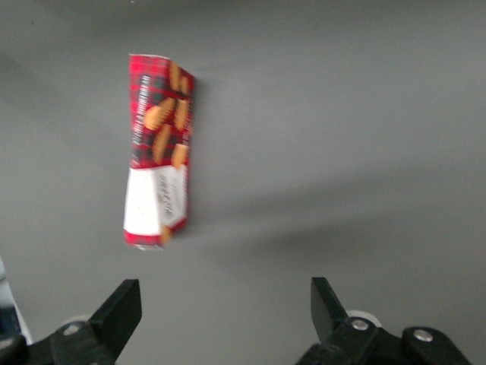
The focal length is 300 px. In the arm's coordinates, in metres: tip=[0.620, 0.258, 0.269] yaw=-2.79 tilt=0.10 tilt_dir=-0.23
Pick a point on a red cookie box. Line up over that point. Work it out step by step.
Red cookie box: at (158, 150)
Where the gripper would land: (251, 202)
Error right in the image ≈ -0.102 m
Error up in the image ≈ 0.075 m
Image right, in the arm's axes = (cos(yaw), sin(yaw)) = (cos(-2.79), sin(-2.79)) = (-0.939, -0.344)
Image up, in the arm's axes = (-sin(yaw), cos(yaw)) = (0.344, -0.939)
Move = error right · image right + error up · image up = -0.102 · (-0.939, -0.344) + 0.075 · (0.344, -0.939) = (0.122, -0.035) m
Goal = tip + move = (0.620, 0.258) + (0.122, -0.035) = (0.742, 0.223) m
Length of the move = √(0.122² + (-0.035)²) = 0.127 m
Lined up before moving (within 0.02 m)? 0.127 ≥ 0.02, so no
